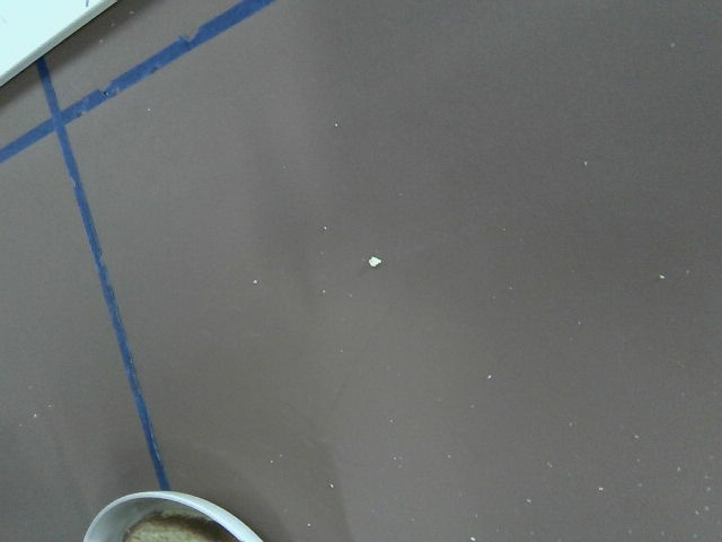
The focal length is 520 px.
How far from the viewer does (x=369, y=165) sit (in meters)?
0.282

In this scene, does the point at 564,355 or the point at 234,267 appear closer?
the point at 564,355

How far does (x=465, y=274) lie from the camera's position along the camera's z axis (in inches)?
10.61

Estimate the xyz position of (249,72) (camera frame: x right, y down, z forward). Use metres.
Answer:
(-0.066, -0.115, 0.305)

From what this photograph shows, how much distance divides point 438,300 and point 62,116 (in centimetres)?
29.9

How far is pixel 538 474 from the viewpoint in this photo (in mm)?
268

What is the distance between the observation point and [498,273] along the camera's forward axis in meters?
0.263

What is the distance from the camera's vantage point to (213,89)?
316 mm

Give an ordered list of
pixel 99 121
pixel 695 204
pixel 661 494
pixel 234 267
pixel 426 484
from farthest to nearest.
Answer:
pixel 99 121 > pixel 234 267 > pixel 426 484 > pixel 661 494 > pixel 695 204

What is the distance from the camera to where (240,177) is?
0.317m

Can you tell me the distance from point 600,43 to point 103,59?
30.6 cm

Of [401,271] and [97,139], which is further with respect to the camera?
[97,139]

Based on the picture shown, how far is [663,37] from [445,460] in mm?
230

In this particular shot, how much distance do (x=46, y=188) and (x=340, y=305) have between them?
253 mm

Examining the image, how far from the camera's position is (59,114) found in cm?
37.3

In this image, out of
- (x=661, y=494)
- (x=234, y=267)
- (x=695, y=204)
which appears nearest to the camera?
(x=695, y=204)

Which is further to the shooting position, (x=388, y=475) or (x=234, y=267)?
(x=234, y=267)

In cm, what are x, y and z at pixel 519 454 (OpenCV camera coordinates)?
(8.1, 9.6, 27.0)

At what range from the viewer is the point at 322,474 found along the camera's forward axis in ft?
1.058

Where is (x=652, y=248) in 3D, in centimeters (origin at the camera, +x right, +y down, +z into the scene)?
(13.0, -0.9, 23.3)

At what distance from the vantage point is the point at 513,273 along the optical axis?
0.260m

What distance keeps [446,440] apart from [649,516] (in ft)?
0.333

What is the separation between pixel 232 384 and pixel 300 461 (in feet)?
0.216
